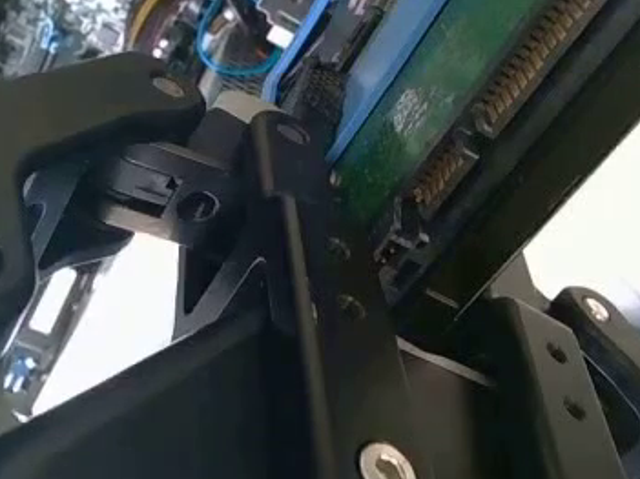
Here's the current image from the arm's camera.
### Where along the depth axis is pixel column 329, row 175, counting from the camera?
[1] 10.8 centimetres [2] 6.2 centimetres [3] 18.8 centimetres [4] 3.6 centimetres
1

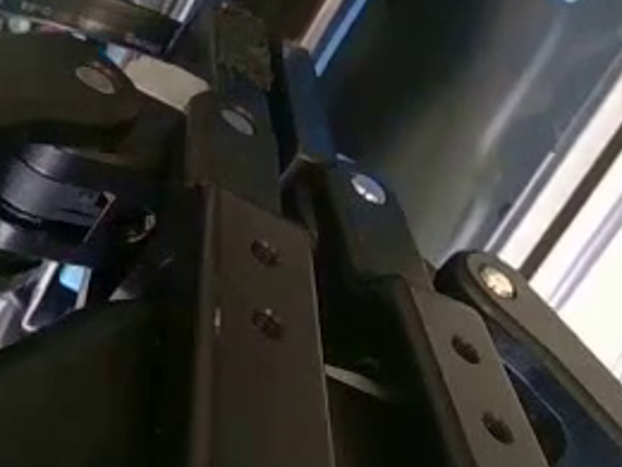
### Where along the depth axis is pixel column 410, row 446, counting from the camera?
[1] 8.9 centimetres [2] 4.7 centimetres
1

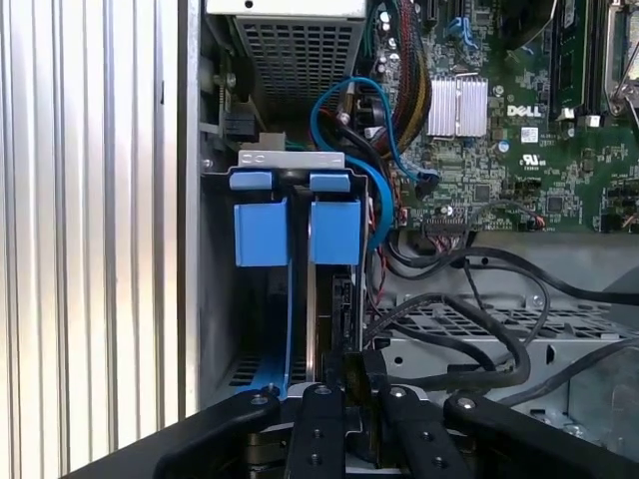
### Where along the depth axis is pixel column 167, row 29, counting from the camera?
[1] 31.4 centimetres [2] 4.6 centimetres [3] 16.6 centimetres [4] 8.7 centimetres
1

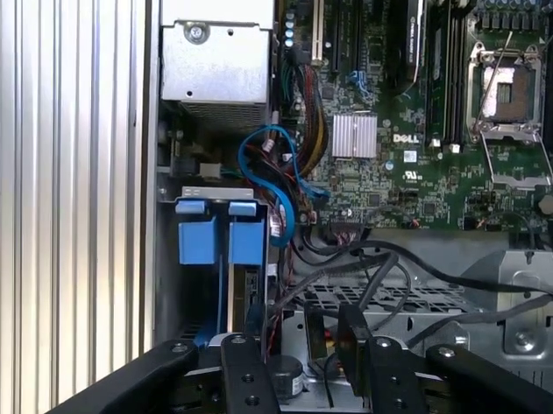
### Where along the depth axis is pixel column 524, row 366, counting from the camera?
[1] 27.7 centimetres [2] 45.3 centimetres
1

